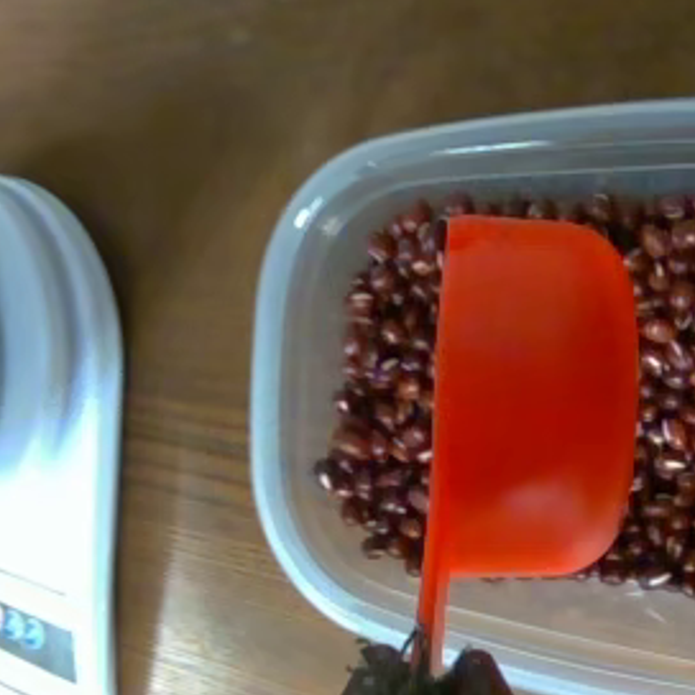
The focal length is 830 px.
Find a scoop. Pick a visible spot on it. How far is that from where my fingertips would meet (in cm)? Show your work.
Where the fingertips would meet: at (441, 692), depth ≈ 9.5 cm
Scoop: at (537, 307), depth ≈ 10.7 cm
Ahead = object depth - fingertip depth = 10.7 - 9.5 = 1.2 cm
Right of the fingertips ≈ 1.2 cm
Down from the fingertips ≈ -4.5 cm
Total distance = √(ahead² + right² + down²) = √(1.2² + 1.2² + (-4.5)²) = 4.8 cm
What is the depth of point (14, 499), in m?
0.327
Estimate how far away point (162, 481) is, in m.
0.328
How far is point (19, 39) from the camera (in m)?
0.366
